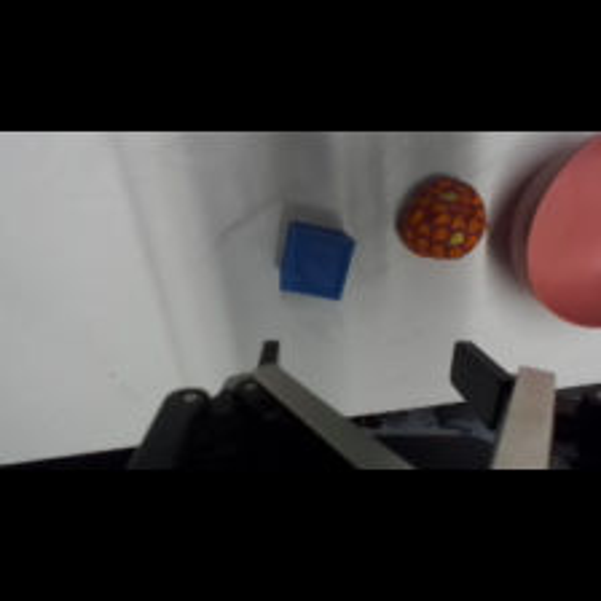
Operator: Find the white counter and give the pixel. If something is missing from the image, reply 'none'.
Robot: [135, 269]
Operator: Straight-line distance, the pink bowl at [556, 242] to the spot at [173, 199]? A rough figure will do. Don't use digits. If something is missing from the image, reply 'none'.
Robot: thirty-eight centimetres
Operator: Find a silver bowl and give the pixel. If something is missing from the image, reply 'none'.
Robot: none
